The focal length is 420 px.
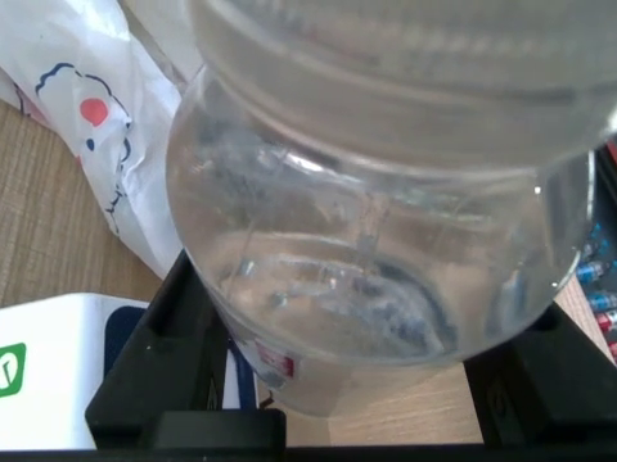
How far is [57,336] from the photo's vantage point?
0.146 metres

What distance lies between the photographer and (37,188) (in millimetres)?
207

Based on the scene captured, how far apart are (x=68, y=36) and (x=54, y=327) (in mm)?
117

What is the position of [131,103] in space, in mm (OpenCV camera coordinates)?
(-77, -56, 178)

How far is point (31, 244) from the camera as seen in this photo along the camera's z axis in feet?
0.641

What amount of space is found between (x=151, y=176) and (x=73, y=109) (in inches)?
2.00

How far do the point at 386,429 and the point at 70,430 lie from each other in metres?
0.378

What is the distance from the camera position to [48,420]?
0.444ft

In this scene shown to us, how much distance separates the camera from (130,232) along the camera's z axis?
0.209 m

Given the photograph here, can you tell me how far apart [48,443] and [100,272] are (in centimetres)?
11.3

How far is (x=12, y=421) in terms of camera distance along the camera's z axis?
137 millimetres

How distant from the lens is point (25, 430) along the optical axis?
0.135m

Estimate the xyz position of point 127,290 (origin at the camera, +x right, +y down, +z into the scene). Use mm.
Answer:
(-109, 36, 247)

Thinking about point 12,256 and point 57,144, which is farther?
point 57,144

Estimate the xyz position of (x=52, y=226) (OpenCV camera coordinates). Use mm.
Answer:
(-132, -2, 209)

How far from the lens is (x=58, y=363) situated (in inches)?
5.60

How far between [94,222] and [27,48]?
0.097m

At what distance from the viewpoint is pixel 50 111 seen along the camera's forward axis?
0.201m
